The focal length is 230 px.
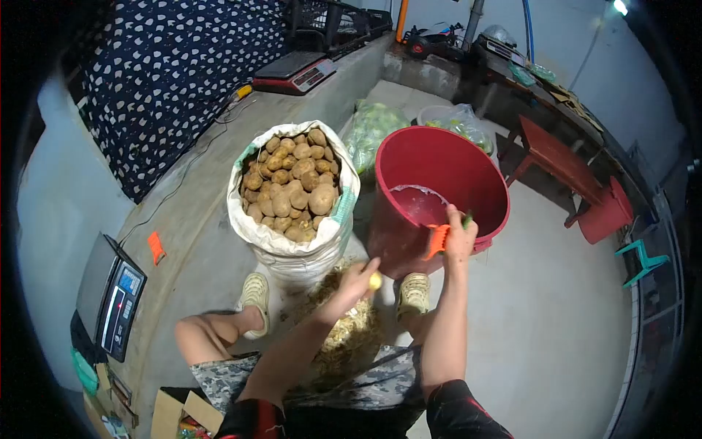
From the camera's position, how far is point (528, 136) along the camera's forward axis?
104.1 centimetres

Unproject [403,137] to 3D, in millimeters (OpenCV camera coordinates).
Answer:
(148, -276, 724)

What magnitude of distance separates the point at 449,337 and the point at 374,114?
45.54 inches

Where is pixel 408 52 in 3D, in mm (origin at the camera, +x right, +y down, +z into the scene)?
(467, -1599, 1699)

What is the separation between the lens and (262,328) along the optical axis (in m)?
0.783

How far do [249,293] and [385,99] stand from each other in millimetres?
1853

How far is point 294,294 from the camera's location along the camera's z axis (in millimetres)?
893

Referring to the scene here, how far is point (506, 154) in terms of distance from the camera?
61.16 inches

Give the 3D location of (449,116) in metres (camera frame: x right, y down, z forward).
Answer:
(0.594, -0.677, 1.303)

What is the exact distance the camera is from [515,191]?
1.555 meters

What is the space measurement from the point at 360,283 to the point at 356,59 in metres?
1.442

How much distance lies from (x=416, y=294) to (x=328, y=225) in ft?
1.620

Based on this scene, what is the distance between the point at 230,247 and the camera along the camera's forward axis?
0.723 m

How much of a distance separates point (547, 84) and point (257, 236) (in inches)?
70.39

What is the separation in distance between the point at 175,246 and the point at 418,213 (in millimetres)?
900

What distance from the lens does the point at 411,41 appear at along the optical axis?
5.441 feet

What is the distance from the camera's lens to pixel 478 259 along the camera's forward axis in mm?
1066

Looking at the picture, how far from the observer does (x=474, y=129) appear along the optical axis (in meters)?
1.145
